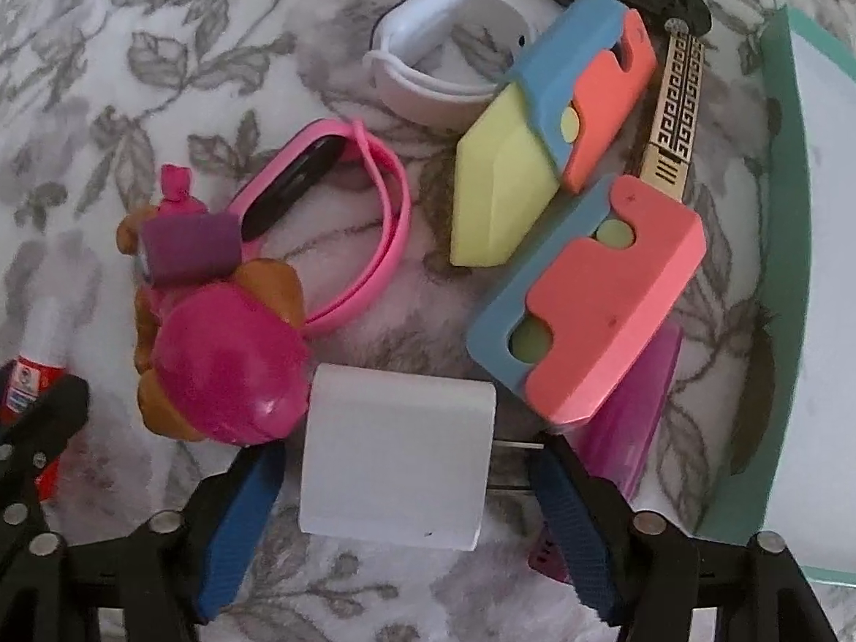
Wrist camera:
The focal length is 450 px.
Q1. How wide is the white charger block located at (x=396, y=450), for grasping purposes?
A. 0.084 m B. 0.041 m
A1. B

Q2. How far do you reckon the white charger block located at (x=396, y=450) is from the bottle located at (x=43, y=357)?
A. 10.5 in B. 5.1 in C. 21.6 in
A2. B

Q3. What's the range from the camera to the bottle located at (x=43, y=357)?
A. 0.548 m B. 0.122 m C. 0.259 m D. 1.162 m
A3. B

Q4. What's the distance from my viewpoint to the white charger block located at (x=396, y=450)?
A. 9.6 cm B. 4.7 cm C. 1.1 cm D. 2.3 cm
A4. A

